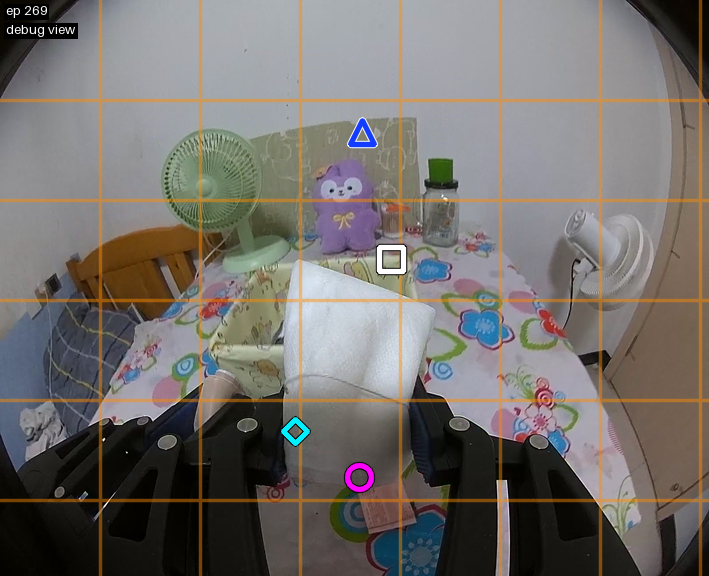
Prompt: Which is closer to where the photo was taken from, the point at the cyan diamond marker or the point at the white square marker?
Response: The point at the cyan diamond marker

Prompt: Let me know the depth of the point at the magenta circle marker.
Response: 0.087 m

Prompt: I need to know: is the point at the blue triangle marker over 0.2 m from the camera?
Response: Yes

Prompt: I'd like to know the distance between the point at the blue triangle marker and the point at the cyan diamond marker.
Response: 0.649 m

